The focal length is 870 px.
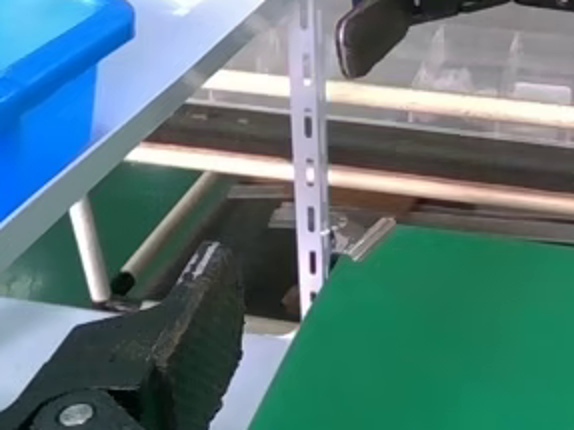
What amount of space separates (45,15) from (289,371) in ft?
1.209

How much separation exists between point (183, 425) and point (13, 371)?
821 mm

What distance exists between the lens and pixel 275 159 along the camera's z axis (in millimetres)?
1087

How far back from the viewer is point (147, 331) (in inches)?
5.40

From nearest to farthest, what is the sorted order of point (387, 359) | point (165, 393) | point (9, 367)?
point (165, 393) < point (387, 359) < point (9, 367)

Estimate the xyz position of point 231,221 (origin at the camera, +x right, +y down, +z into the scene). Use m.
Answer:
(-0.096, 0.012, 1.683)

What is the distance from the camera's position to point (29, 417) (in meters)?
0.119

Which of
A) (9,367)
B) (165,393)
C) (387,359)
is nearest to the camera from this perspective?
(165,393)

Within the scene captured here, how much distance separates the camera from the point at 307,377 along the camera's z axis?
68.4 cm

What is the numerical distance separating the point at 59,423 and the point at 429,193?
92.9 cm

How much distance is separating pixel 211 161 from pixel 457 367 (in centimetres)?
52.4

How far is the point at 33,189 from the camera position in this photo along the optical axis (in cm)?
39.0

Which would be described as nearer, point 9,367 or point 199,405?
point 199,405

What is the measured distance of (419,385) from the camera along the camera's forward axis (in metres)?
0.662

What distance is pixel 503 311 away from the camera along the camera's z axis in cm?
72.6

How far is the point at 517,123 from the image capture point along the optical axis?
37.86 inches

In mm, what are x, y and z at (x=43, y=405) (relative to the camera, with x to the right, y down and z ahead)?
(-30, 25, 121)

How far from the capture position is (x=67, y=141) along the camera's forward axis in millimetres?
407

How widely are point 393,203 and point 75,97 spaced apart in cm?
72.4

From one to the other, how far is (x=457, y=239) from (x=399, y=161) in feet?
0.799

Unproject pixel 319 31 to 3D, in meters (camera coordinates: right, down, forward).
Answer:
(0.026, -0.138, 0.666)

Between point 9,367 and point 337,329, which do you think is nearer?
point 337,329

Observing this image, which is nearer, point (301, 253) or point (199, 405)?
point (199, 405)
